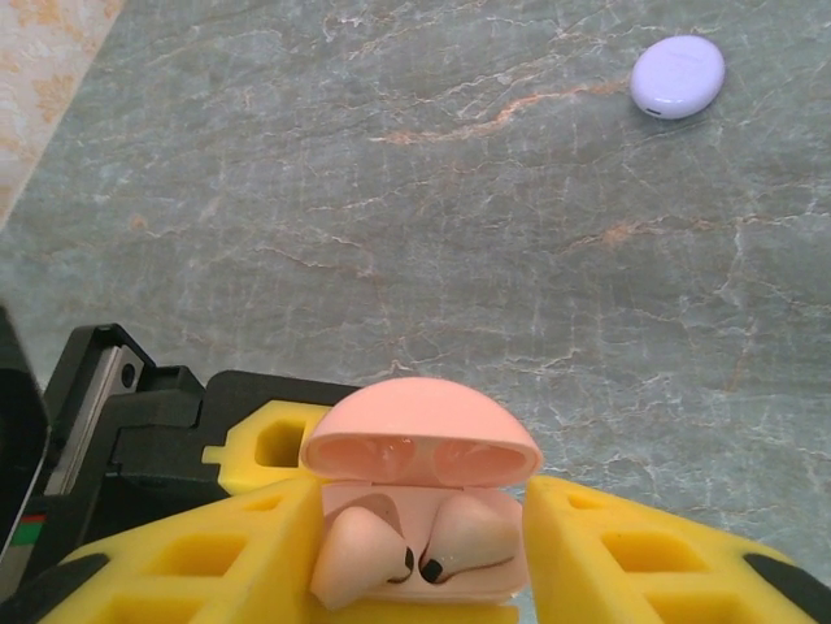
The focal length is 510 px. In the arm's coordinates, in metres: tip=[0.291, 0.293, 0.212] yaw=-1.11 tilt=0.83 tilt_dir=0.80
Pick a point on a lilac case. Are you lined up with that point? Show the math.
Lilac case: pixel (677, 76)
Spot straight below the gripper: (436, 497)
Error right in the image ≈ 0.093 m
Error up in the image ≈ 0.219 m
Image right, in the arm's axes = (cos(yaw), sin(yaw)) = (cos(-1.11), sin(-1.11)) = (0.445, -0.896)
Image up, in the arm's axes = (-sin(yaw), cos(yaw)) = (0.896, 0.445)
Move = error right × image right + error up × image up = 0.093 × (0.445, -0.896) + 0.219 × (0.896, 0.445) = (0.238, 0.014) m
Target = tip + move = (0.291, 0.293) + (0.238, 0.014) = (0.529, 0.307) m
Length of the move = √(0.238² + 0.014²) = 0.238 m
Lined up (within 0.02 m)? 0.238 ≥ 0.02, so no
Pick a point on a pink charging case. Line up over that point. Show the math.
Pink charging case: pixel (421, 449)
Spot straight below the gripper: (436, 497)
Error right in the image ≈ -0.001 m
Error up in the image ≈ 0.009 m
Image right, in the arm's axes = (cos(yaw), sin(yaw)) = (cos(-1.11), sin(-1.11)) = (0.445, -0.896)
Image up, in the arm's axes = (-sin(yaw), cos(yaw)) = (0.896, 0.445)
Move = error right × image right + error up × image up = -0.001 × (0.445, -0.896) + 0.009 × (0.896, 0.445) = (0.008, 0.005) m
Target = tip + move = (0.291, 0.293) + (0.008, 0.005) = (0.299, 0.298) m
Length of the move = √(0.008² + 0.005²) = 0.009 m
Lined up before the move (within 0.02 m)? 0.009 < 0.02, so yes
